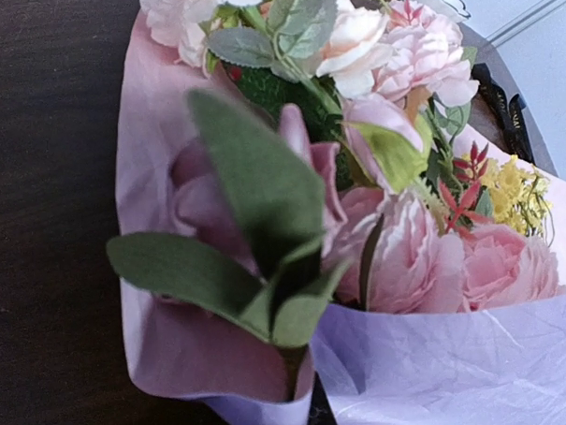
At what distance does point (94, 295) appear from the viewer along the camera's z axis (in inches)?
3.58

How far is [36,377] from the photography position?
0.072 m

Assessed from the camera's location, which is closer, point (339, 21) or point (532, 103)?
point (339, 21)

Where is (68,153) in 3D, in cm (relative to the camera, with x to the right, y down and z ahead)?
(-8.1, -2.3, 9.9)

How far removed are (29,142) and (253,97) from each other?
0.093 meters

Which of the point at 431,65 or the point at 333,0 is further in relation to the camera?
the point at 431,65

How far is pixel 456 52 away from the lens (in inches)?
5.90

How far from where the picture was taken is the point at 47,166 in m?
0.094

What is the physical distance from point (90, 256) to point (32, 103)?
7.0 centimetres

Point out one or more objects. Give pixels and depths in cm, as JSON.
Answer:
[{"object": "pink roses", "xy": [404, 259], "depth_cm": 9.1}]

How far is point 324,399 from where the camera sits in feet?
0.237

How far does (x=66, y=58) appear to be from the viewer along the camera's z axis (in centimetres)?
10.8

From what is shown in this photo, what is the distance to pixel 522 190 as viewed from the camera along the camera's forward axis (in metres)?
0.202

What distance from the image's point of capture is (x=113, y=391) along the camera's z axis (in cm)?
8.3

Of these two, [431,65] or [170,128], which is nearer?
[170,128]

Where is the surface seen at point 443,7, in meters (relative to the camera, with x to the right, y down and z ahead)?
(0.186, -0.243, 0.282)
